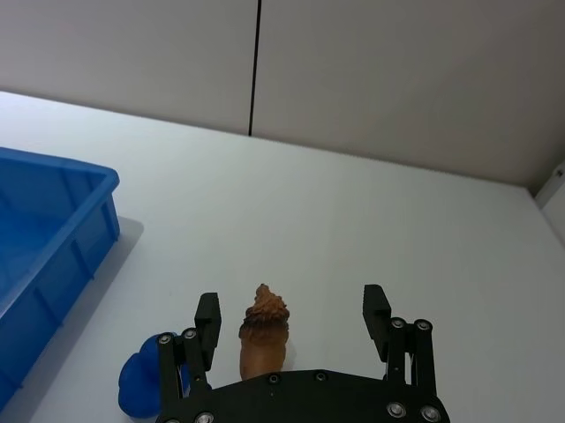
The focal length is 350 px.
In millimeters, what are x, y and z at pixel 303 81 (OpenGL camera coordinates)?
(30, 176, -467)

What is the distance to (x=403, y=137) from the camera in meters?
0.499

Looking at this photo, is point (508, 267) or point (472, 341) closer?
point (472, 341)

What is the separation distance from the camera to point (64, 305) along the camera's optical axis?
0.896 feet

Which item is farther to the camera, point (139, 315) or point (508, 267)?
point (508, 267)

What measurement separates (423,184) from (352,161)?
4.11 inches

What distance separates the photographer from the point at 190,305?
30.4cm

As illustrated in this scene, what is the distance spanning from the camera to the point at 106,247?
12.82 inches

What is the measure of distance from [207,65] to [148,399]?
0.407m

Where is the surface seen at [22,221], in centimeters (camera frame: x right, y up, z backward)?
(-25.5, -0.9, -34.0)

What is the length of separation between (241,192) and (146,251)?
136mm

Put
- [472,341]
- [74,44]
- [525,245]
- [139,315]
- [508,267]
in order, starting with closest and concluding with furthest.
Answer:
1. [139,315]
2. [472,341]
3. [508,267]
4. [525,245]
5. [74,44]

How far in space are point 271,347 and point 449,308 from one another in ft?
0.663

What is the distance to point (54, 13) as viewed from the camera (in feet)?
1.492

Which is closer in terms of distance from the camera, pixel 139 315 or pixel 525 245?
pixel 139 315

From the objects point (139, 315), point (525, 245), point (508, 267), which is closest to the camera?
point (139, 315)

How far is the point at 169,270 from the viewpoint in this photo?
328mm

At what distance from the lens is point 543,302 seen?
0.357 metres

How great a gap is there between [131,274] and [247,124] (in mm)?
292

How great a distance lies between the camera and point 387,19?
404mm

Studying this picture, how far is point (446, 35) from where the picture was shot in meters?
0.405

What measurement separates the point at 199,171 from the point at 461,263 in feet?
1.077

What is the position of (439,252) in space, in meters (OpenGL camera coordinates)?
(0.180, -0.046, -0.393)
